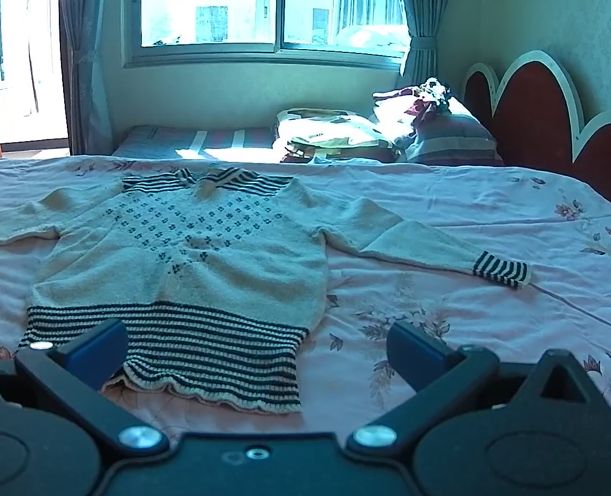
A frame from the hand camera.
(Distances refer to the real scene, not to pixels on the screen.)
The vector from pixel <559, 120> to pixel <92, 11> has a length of 237 cm.
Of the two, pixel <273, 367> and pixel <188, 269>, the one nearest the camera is pixel <273, 367>.
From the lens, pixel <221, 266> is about 51 cm away.
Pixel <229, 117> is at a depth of 219 cm.
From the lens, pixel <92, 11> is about 165 cm away.
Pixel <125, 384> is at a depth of 33 cm.
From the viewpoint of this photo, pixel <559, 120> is 140 cm away.
